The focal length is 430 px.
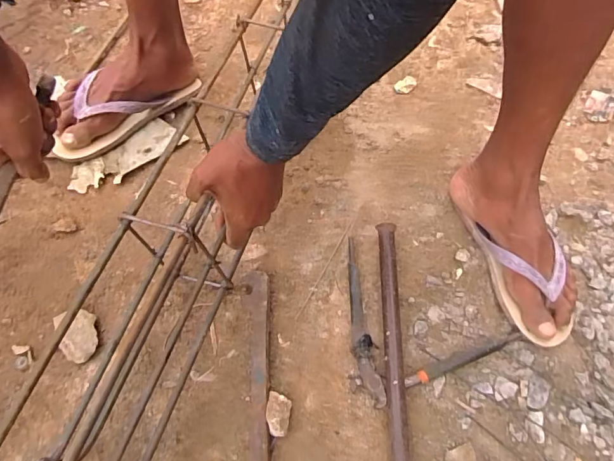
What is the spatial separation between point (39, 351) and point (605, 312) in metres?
0.727

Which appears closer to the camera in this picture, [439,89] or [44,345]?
[44,345]

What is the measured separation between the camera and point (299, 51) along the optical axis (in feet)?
1.062

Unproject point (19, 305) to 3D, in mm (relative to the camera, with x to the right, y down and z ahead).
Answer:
(-373, 97, 561)

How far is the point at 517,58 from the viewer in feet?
1.470

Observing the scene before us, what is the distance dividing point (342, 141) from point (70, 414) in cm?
52.7

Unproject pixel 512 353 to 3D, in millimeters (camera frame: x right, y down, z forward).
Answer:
(256, 153, 538)

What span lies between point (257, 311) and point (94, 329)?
0.204m

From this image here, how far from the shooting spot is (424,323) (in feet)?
1.816

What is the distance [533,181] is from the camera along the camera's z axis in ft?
1.717

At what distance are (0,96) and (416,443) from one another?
53.6 centimetres

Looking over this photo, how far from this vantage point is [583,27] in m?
0.380

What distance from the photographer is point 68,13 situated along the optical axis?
2.561 ft

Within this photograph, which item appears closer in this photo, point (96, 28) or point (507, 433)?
point (507, 433)

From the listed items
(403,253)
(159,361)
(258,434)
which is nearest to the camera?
(258,434)

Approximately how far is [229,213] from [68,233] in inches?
11.22

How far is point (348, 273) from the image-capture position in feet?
1.918

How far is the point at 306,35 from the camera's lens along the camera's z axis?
313 millimetres

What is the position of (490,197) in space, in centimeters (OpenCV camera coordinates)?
(23.2, -4.1, 54.6)

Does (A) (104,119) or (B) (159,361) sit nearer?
(B) (159,361)

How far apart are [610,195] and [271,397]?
0.574 meters

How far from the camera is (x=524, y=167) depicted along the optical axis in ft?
1.671

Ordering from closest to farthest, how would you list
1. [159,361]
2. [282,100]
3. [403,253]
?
[282,100] < [159,361] < [403,253]
